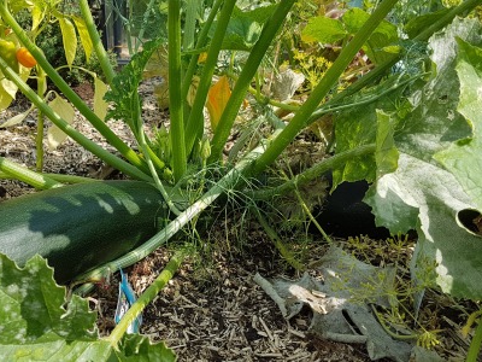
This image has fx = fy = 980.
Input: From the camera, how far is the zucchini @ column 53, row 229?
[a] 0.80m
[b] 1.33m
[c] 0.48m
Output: b
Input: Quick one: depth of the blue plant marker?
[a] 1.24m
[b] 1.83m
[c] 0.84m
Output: a
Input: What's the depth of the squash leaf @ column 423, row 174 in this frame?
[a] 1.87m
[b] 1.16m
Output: b
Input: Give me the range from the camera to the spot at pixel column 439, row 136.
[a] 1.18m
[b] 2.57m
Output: a
